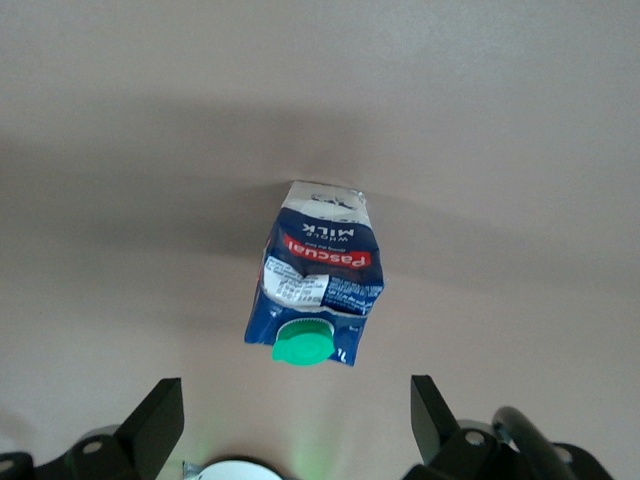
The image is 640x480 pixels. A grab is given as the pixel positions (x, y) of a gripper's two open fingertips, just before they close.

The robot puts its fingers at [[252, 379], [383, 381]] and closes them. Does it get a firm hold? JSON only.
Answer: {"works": false, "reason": "misses"}

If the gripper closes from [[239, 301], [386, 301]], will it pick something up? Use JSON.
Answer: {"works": true}

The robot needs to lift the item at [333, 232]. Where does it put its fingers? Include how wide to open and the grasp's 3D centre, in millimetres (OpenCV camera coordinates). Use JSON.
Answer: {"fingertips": [[241, 286], [382, 322]], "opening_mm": 88, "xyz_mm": [-6, 38, 233]}

